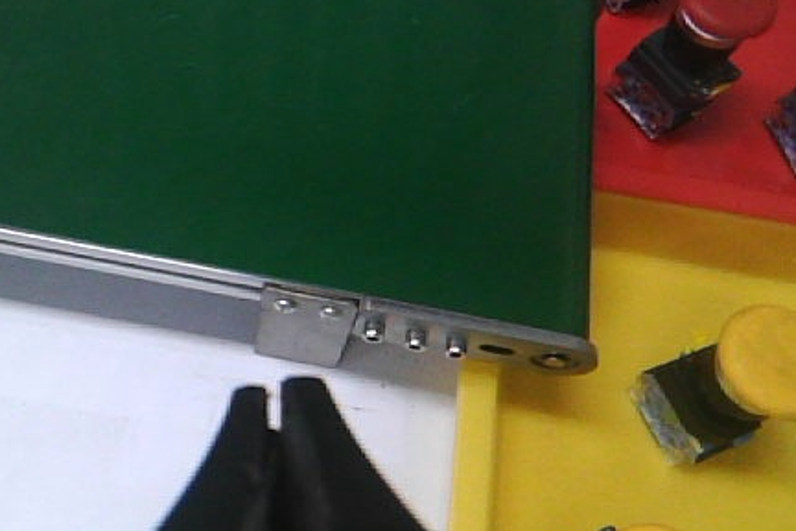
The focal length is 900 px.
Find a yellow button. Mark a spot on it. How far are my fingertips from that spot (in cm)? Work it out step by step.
Where the fingertips would meet: pixel (287, 452), depth ≈ 11.7 cm
Yellow button: pixel (778, 364), depth ≈ 29.0 cm
Forward = object depth - fingertip depth = 29.0 - 11.7 = 17.3 cm
Right of the fingertips ≈ 15.8 cm
Down from the fingertips ≈ 1.8 cm
Distance = √(forward² + right² + down²) = √(17.3² + 15.8² + 1.8²) = 23.5 cm
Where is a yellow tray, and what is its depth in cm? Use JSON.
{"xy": [561, 461], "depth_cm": 34.6}
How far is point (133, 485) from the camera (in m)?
0.339
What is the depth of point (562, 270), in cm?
31.0
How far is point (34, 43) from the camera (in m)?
0.343
